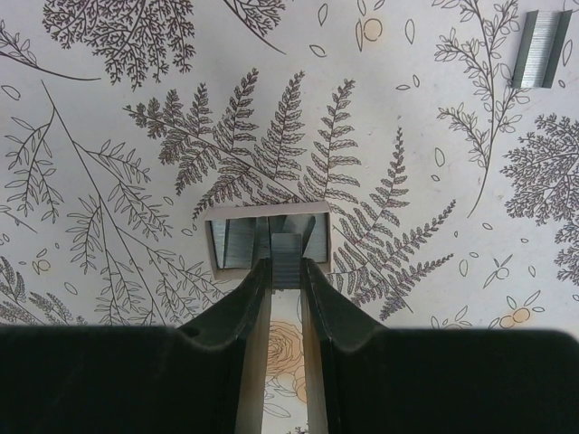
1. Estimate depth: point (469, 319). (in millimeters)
189 millimeters or so.
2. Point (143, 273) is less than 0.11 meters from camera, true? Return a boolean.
False
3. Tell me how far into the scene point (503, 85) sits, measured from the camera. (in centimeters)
About 14.0 centimeters from the camera.
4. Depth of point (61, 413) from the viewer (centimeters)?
Point (61, 413) sits about 2.9 centimeters away.
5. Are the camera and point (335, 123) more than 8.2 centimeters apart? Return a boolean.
True
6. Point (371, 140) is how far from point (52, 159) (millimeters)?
It's about 134 millimeters.
